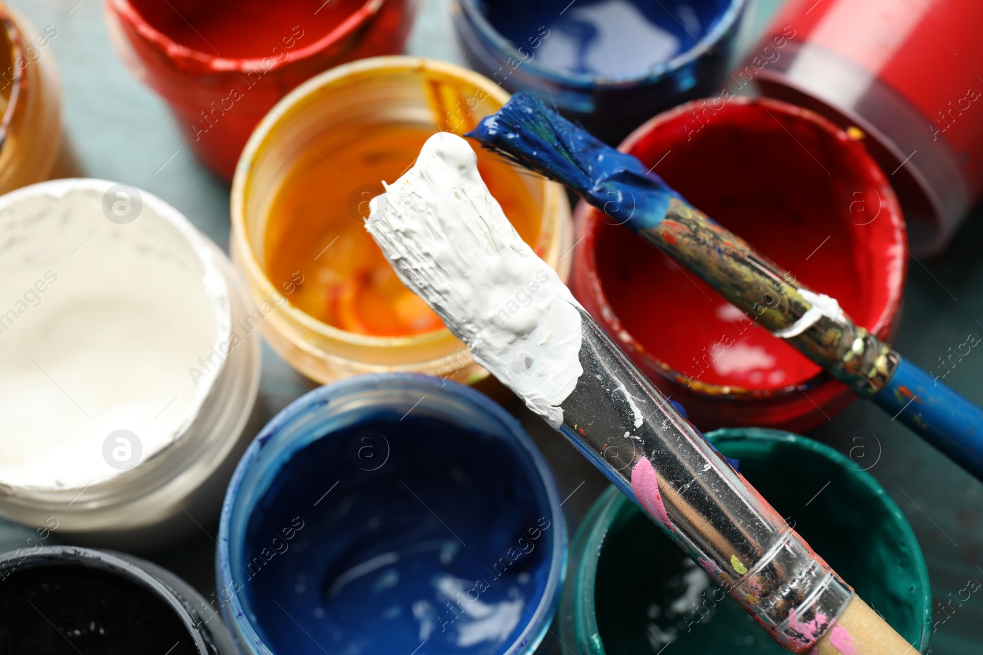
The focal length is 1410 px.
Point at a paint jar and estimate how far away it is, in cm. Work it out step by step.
Location: (330, 213)
Edge pixels: (307, 375), (422, 60)
Apparent span = sqrt((422 - 307)**2 + (375 - 60)**2) = 335 px
Actual span ~ 3.7 cm
Depth = focal length * actual span / apparent span = 1410 * 3.7 / 335 = 15.6 cm
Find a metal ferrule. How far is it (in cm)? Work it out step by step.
Location: (775, 299)
Edge pixels: (665, 218), (887, 379)
Apparent span = sqrt((887 - 665)**2 + (379 - 218)**2) = 274 px
Actual span ~ 2.6 cm
Depth = focal length * actual span / apparent span = 1410 * 2.6 / 274 = 13.4 cm
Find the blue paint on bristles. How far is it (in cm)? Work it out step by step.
Location: (576, 160)
Edge pixels: (491, 115), (665, 211)
Apparent span = sqrt((665 - 491)**2 + (211 - 115)**2) = 199 px
Actual span ~ 1.8 cm
Depth = focal length * actual span / apparent span = 1410 * 1.8 / 199 = 12.8 cm
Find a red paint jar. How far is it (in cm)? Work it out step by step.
Location: (783, 221)
Edge pixels: (676, 398), (818, 115)
Apparent span = sqrt((818 - 676)**2 + (398 - 115)**2) = 317 px
Actual span ~ 3.5 cm
Depth = focal length * actual span / apparent span = 1410 * 3.5 / 317 = 15.6 cm
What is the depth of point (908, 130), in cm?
15.2
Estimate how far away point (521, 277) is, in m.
0.12
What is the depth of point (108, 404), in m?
0.15
